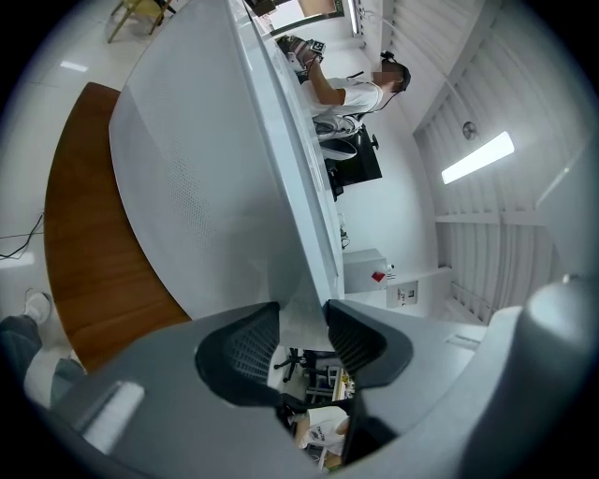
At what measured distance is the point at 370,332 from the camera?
5.5 centimetres
